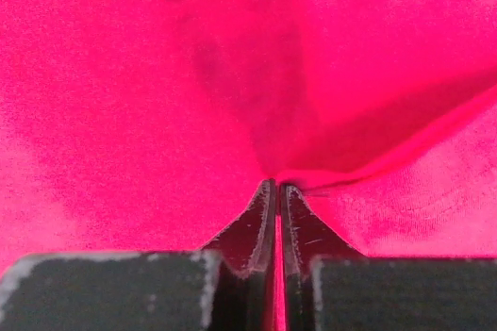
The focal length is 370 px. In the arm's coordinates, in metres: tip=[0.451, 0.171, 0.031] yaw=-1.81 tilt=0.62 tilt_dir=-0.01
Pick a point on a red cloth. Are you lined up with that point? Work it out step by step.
Red cloth: at (169, 64)
Going straight down, the gripper lands at: (285, 170)
Offset right in the picture: about -0.050 m
Offset up in the picture: about 0.046 m
Picture right, in the arm's axes = (cos(yaw), sin(yaw)) = (cos(-1.81), sin(-1.81)) = (-0.237, -0.972)
Picture up, in the arm's axes = (-sin(yaw), cos(yaw)) = (0.972, -0.237)
Move = offset right * picture right + offset up * picture up = -0.050 * (-0.237, -0.972) + 0.046 * (0.972, -0.237) = (0.057, 0.038) m
Goal = tip + move = (0.451, 0.171) + (0.057, 0.038) = (0.508, 0.209) m
Length of the move = sqrt(0.057^2 + 0.038^2) = 0.069 m
Lined up (within 0.02 m)? 0.069 >= 0.02, so no
